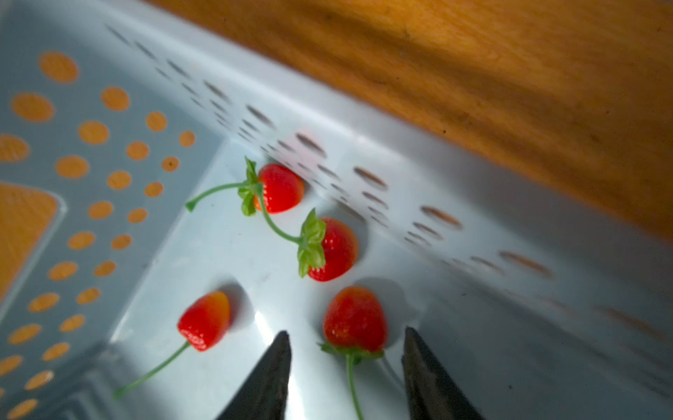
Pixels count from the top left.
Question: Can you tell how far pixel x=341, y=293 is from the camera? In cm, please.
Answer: Approximately 10.4 cm.

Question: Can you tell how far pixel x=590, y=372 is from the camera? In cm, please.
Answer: Approximately 8.6 cm.

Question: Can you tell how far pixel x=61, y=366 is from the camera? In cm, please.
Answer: Approximately 12.2 cm.

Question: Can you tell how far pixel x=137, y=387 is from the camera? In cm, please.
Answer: Approximately 12.6 cm.

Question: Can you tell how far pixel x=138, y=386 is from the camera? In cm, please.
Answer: Approximately 12.6 cm.

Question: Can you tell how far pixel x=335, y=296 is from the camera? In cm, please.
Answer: Approximately 10.5 cm.

